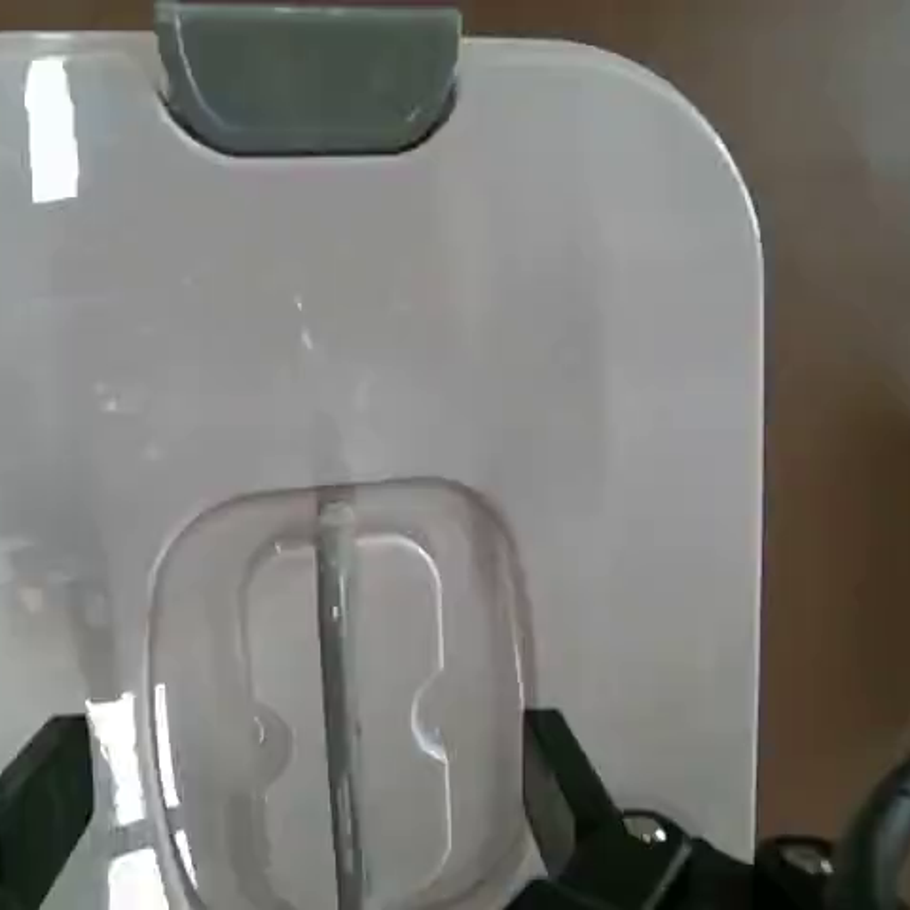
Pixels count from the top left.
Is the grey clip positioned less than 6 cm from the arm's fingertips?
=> nope
